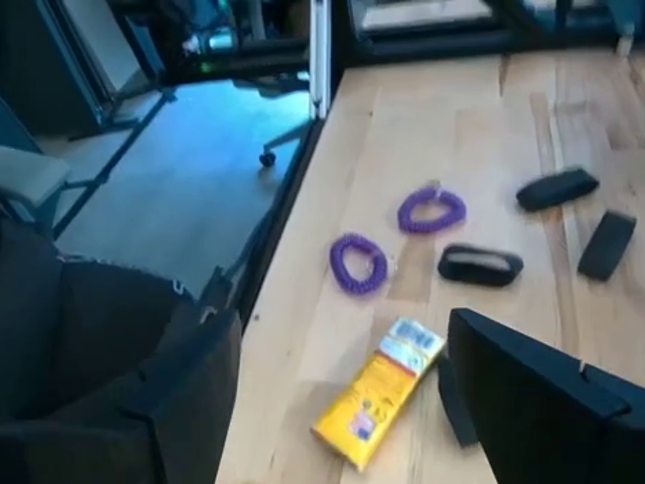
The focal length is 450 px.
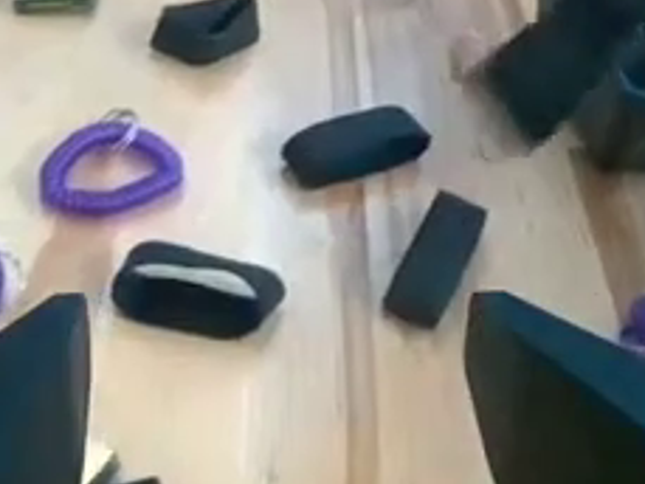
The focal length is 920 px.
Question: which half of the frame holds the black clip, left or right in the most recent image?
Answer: Left.

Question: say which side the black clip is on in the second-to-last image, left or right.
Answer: Right.

